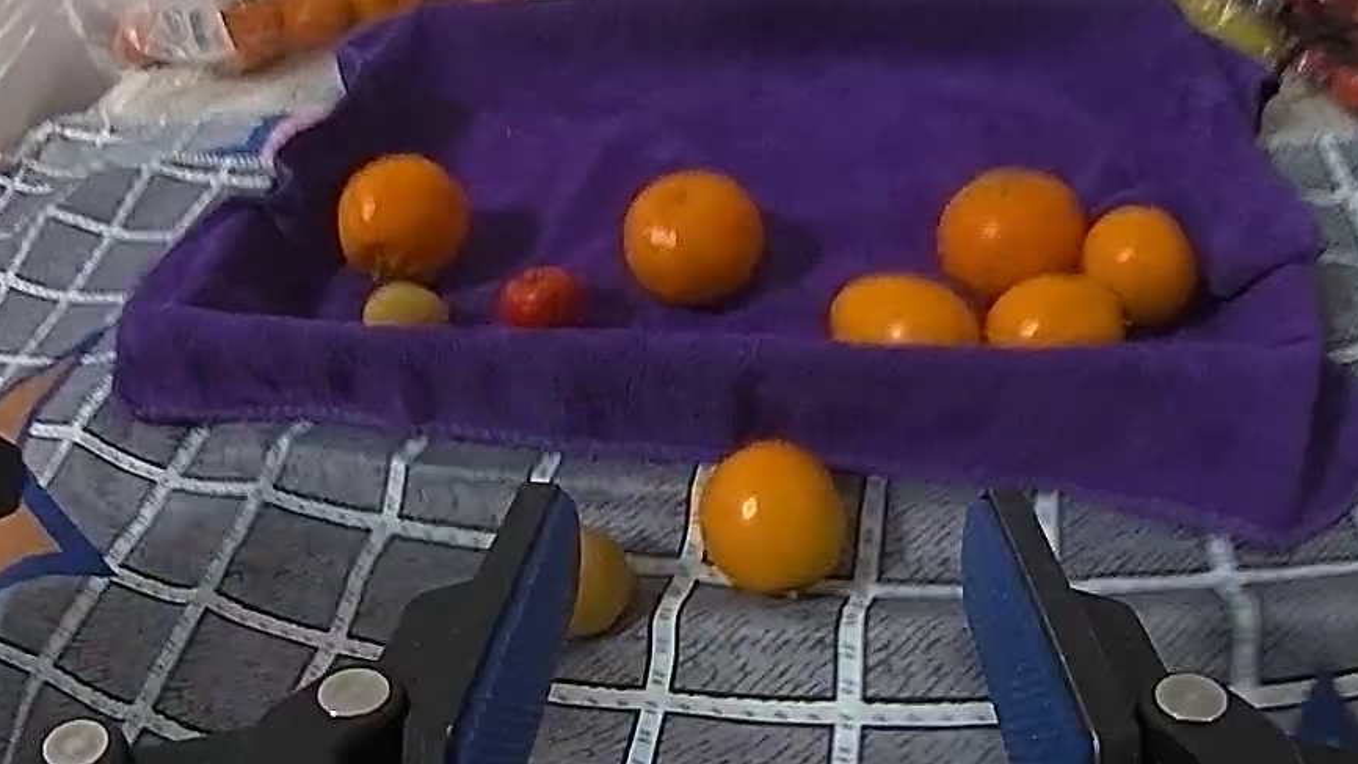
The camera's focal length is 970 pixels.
Is the loose orange @ (770,515) narrow enough for the robot's fingers, which open to 2 centimeters?
Options: Yes | No
=> No
how far and which way, in camera directions (left/right, up/down, forward/back), is the loose orange @ (770,515) from the towel @ (750,405)?
Options: right by 0.5 centimeters, up by 2.0 centimeters and back by 2.7 centimeters | right by 0.5 centimeters, down by 2.0 centimeters and back by 2.7 centimeters
=> right by 0.5 centimeters, down by 2.0 centimeters and back by 2.7 centimeters
